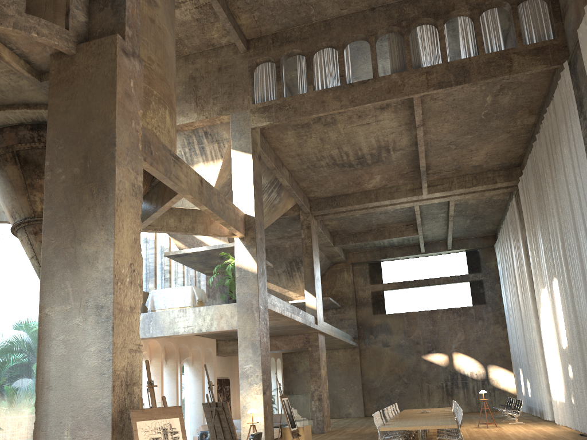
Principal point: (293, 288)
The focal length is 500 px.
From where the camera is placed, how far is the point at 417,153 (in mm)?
17227

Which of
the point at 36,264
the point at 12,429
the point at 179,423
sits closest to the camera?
the point at 179,423

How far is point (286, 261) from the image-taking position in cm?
2606

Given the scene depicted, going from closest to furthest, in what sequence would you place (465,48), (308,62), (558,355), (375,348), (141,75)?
(141,75)
(465,48)
(308,62)
(558,355)
(375,348)

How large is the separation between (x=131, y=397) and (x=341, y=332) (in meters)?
19.6

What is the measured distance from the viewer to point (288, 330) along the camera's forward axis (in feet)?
61.2

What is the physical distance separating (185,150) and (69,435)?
1102 centimetres

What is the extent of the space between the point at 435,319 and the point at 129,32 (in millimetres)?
23706

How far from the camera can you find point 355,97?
13155 mm

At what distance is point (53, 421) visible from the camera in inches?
235

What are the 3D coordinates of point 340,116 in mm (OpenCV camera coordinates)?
(1356, -4981, 14624)

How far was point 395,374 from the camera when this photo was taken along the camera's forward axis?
27.9 meters

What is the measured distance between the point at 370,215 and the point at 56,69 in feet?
57.9

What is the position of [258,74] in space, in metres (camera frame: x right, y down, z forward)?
(-1.01, -6.15, 14.47)

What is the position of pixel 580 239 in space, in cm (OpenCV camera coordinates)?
(687, -117, 1204)

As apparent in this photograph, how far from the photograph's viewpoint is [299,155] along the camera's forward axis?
16907 mm

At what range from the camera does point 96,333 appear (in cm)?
603

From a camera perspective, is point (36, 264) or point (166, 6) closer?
point (36, 264)

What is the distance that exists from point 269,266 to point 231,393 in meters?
6.88

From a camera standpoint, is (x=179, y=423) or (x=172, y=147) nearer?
(x=179, y=423)

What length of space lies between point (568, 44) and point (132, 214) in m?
11.0

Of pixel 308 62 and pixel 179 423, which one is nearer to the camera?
pixel 179 423

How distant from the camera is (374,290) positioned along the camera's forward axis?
2907 centimetres
